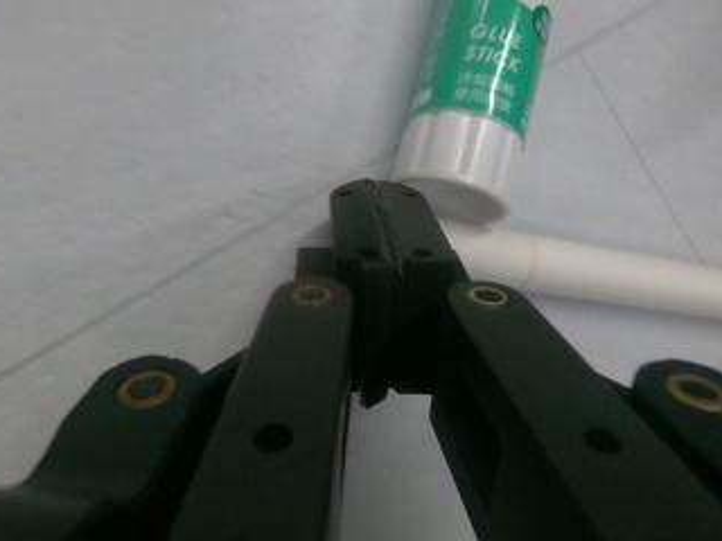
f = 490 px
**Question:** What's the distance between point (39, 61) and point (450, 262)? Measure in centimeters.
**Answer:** 8.8

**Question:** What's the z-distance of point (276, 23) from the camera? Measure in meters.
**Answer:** 0.108

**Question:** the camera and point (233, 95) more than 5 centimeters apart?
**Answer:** Yep

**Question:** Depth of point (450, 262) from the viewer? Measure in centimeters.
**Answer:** 7.7

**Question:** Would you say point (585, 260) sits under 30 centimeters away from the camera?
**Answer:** Yep

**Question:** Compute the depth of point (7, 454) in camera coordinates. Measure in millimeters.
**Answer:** 84

